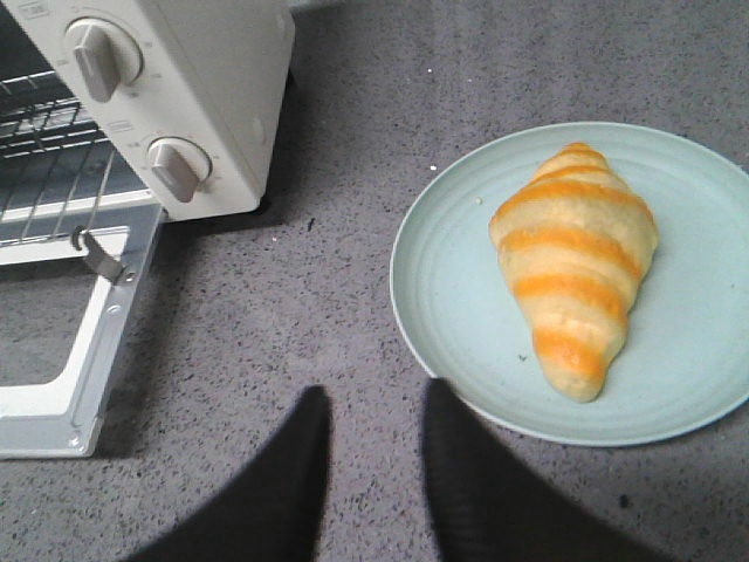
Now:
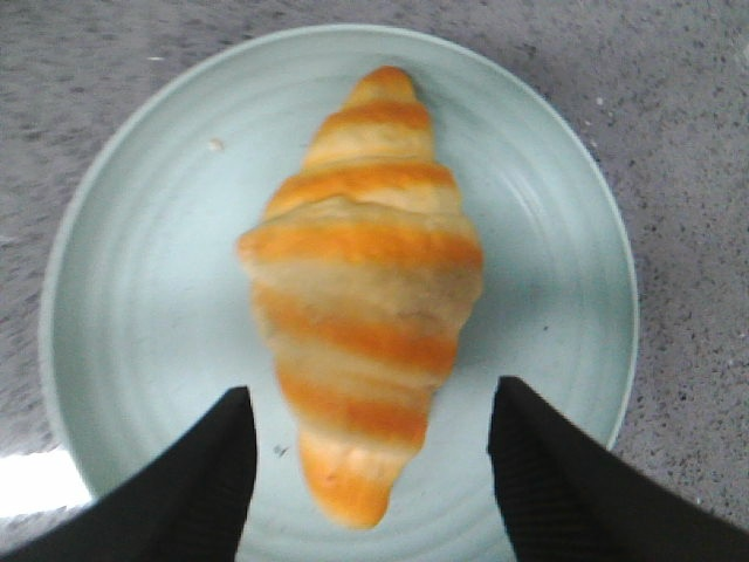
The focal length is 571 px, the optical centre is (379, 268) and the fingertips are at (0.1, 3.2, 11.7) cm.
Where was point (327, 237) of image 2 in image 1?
[537, 190]
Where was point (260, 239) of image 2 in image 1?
[500, 209]
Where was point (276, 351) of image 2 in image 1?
[513, 270]
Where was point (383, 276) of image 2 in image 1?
[572, 203]
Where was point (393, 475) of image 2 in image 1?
[602, 344]
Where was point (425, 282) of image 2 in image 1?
[602, 208]
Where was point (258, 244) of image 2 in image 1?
[499, 212]
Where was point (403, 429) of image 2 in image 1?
[601, 298]
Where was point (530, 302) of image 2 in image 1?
[713, 267]
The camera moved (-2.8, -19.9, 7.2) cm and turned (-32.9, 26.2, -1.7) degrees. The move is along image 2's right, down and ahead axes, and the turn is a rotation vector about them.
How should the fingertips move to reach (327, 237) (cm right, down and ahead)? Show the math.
Same point in image 1: (537, 190)
Lens distortion: small
Corrected for the turn = (537, 190) rotated by (32.9, -26.2, 1.7) degrees = (278, -219)
Parallax in y = -219 - 237 = -456 px
Pixels from centre = -219 - 268 = -487 px
Depth = (focal length × move down - pixels from centre × move ahead) / parallax = (571 × (-19.9) - (-487) × 7.2) / (-456) = (-11362.9 - (-3506.4)) / (-456) = -7856.5 / (-456) = 17.2 cm
Right of the camera = (x - centre x) × depth / focal length = (327 - 379) × 17.2 / 571 = -1.6 cm
Down from the camera = (y - centre y) × depth / focal length = (237 - 268) × 17.2 / 571 = -0.9 cm
From the fingertips = (right, down, depth) - fingertips = (-1.6, -0.9, 17.2) - (0.1, 3.2, 11.7) = (-1.7, -4.1, 5.5) cm
Between the fingers? no
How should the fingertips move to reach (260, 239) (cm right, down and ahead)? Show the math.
Same point in image 1: (500, 209)
Lens distortion: small
Corrected for the turn = (500, 209) rotated by (32.9, -26.2, 1.7) degrees = (230, -200)
Parallax in y = -200 - 239 = -439 px
Pixels from centre = -200 - 268 = -468 px
Depth = (focal length × move down - pixels from centre × move ahead) / parallax = (571 × (-19.9) - (-468) × 7.2) / (-439) = (-11362.9 - (-3369.6)) / (-439) = -7993.3 / (-439) = 18.2 cm
Right of the camera = (x - centre x) × depth / focal length = (260 - 379) × 18.2 / 571 = -3.8 cm
Down from the camera = (y - centre y) × depth / focal length = (239 - 268) × 18.2 / 571 = -0.9 cm
From the fingertips = (right, down, depth) - fingertips = (-3.8, -0.9, 18.2) - (0.1, 3.2, 11.7) = (-3.9, -4.1, 6.5) cm
Between the fingers? no
